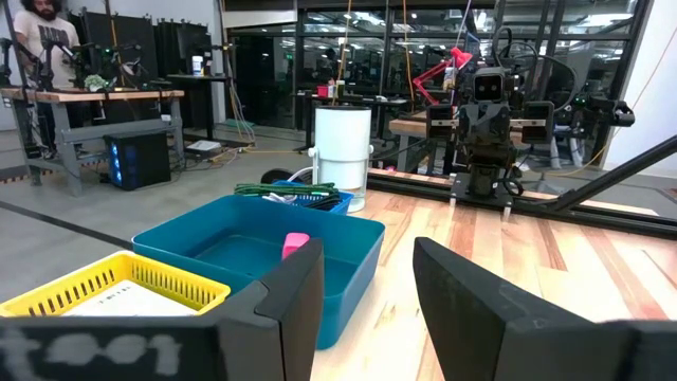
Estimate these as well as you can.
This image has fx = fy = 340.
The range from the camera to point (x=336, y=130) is 0.625 metres.
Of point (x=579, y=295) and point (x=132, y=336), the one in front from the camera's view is point (x=132, y=336).
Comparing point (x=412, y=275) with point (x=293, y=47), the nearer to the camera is point (x=412, y=275).
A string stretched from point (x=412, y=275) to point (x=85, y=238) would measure 2.519 metres.
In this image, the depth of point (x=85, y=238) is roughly 2.234 metres.
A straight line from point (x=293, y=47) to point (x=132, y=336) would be 5.419 metres long.
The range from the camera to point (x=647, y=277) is 0.487 metres.
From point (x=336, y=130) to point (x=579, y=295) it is 0.441 metres.
